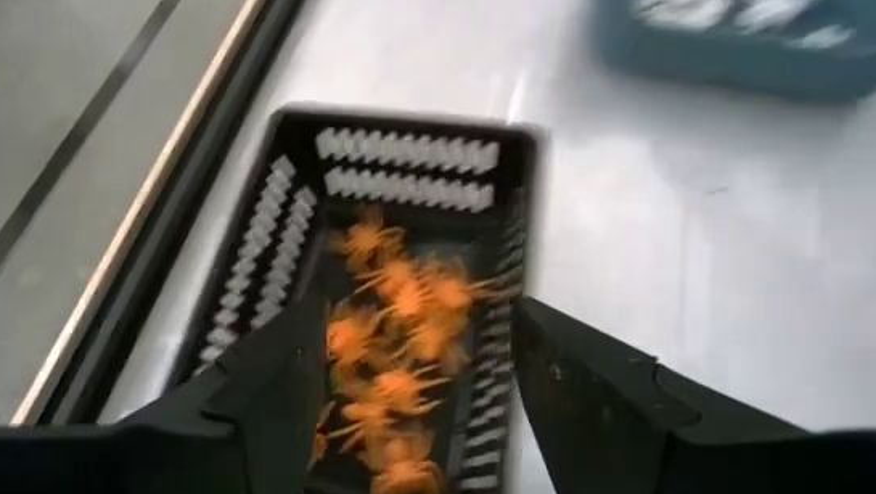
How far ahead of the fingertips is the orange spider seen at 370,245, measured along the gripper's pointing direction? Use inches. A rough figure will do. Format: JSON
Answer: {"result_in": 5}
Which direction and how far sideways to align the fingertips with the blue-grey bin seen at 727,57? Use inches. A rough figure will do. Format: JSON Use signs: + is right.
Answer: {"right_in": 6}
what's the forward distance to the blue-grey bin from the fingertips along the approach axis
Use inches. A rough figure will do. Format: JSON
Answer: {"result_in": 6}
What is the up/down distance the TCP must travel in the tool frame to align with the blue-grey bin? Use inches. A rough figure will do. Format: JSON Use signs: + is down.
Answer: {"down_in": -2}
